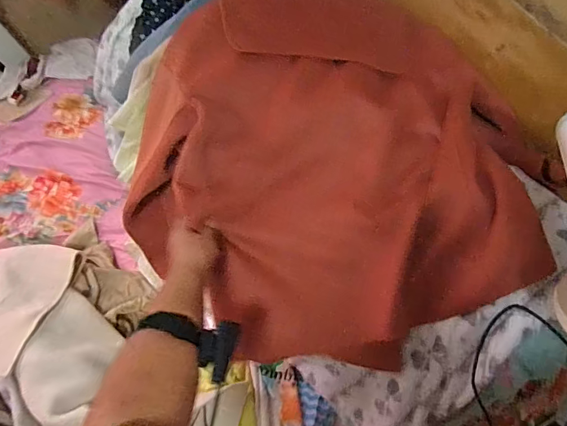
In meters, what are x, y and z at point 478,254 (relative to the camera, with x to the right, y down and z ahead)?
(0.296, 0.062, 0.581)

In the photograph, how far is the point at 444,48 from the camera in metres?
0.762

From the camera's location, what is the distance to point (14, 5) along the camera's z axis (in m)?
1.265

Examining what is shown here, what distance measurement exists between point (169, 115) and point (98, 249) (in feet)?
1.553

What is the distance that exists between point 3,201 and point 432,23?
1136 mm

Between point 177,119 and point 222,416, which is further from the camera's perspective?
point 222,416

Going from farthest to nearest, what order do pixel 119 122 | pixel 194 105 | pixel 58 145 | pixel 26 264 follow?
pixel 58 145 > pixel 26 264 > pixel 119 122 > pixel 194 105

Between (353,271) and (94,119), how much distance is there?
0.900 metres

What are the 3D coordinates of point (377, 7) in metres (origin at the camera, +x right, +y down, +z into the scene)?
(0.189, -0.408, 0.751)

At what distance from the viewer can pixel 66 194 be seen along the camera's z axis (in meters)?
1.111

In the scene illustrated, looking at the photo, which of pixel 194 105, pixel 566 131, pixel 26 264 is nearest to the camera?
pixel 566 131

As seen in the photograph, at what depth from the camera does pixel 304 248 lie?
2.263 feet

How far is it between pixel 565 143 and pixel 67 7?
1.483m

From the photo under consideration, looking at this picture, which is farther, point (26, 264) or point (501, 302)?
point (26, 264)

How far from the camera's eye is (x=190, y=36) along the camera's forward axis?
68.9 centimetres

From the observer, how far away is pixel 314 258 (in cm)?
68.4

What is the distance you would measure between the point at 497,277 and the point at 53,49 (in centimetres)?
137.6

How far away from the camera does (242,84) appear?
0.654 metres

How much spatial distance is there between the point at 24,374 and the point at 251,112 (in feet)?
1.997

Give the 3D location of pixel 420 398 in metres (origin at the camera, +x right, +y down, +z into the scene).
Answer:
(0.220, 0.289, 0.637)

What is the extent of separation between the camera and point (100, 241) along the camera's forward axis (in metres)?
1.047

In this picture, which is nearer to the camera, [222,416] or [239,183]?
[239,183]

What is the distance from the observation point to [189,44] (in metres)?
0.682
